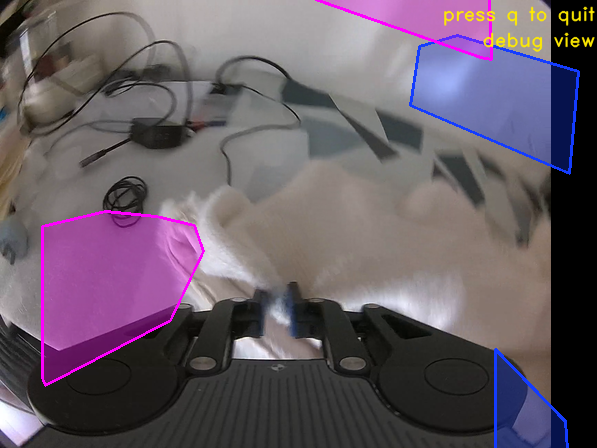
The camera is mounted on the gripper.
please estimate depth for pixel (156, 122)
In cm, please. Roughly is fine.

30 cm

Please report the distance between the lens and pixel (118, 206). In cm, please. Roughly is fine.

22 cm

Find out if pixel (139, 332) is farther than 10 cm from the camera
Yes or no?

no

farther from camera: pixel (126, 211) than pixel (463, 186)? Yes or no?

no

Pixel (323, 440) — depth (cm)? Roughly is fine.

4 cm

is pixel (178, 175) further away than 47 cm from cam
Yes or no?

no

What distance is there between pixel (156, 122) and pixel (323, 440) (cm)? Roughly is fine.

36 cm

